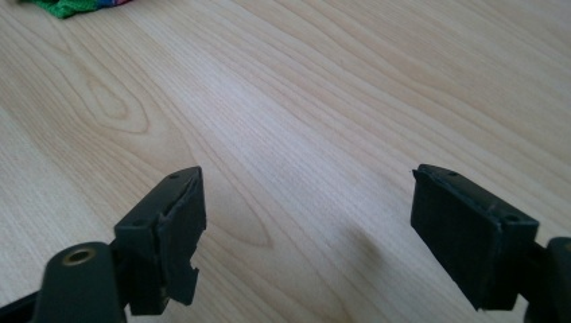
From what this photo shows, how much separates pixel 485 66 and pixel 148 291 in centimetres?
21.2

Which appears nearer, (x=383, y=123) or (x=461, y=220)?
(x=461, y=220)

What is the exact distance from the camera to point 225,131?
14.1 centimetres

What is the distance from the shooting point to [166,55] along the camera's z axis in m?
0.161

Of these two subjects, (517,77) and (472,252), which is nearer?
(472,252)

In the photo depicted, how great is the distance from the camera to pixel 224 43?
0.553 ft

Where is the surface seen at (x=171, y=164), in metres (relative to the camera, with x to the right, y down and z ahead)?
(-0.051, 0.002, 0.131)

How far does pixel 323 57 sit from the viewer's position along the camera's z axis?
17.0 centimetres

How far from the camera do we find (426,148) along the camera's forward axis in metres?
0.147

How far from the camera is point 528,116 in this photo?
164mm

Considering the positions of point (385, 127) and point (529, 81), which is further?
point (529, 81)

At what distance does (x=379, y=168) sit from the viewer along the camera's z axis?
13.9cm

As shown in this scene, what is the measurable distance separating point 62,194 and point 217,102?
7.8 cm

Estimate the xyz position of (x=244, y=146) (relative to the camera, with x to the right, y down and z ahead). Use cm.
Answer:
(-1.9, -0.7, 13.8)

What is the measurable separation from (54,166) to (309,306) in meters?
0.122

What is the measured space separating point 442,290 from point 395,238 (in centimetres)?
2.6

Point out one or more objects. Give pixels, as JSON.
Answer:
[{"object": "garment", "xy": [63, 6]}]

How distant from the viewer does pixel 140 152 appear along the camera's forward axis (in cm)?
13.3
